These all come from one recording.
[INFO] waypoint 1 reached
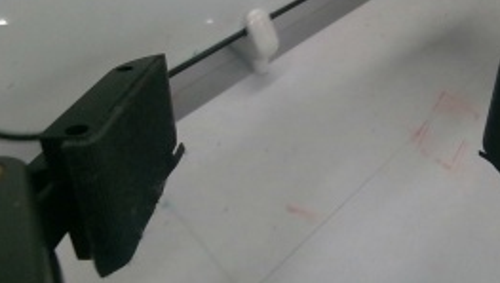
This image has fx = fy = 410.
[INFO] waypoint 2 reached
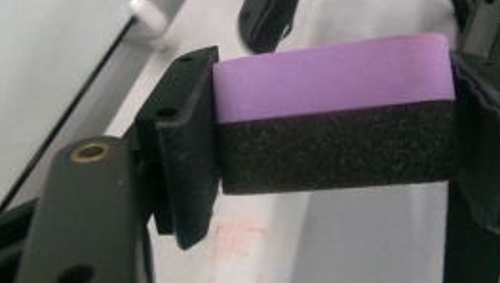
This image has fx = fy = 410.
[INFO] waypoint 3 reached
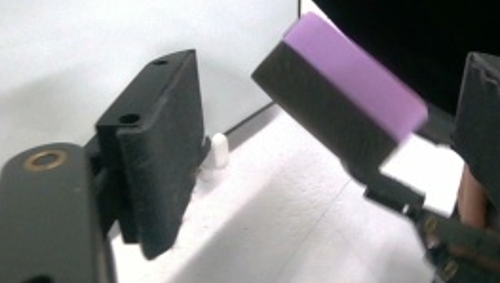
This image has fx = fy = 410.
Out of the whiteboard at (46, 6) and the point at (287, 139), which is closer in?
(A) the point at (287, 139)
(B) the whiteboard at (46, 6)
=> (B)
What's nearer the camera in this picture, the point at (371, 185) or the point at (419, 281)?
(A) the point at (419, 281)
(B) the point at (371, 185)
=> (B)
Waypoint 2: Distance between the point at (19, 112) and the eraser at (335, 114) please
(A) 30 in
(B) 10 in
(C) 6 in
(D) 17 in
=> (C)
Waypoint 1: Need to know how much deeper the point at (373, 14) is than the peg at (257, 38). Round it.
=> 2 in
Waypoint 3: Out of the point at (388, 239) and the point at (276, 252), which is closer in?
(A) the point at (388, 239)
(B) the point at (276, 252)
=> (B)
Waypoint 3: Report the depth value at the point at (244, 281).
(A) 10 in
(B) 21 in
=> (A)
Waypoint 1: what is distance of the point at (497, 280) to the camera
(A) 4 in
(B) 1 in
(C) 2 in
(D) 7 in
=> (D)
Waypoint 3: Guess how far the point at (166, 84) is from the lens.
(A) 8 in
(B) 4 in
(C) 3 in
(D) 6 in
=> (B)
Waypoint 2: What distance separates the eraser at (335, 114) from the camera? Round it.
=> 4 in
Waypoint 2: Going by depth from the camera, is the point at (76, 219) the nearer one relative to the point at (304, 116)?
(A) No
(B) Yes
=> (B)
